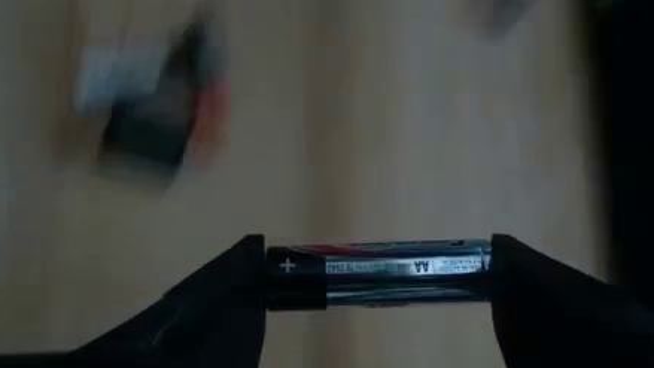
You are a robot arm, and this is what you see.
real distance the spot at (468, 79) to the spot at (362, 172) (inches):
4.9
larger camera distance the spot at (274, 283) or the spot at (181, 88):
spot at (181, 88)
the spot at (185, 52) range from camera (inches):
9.1
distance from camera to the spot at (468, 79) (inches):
13.6
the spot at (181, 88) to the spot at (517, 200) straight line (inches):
9.8
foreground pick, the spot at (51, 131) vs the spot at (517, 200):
spot at (51, 131)
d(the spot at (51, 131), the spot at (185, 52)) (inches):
2.8
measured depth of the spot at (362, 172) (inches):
11.0
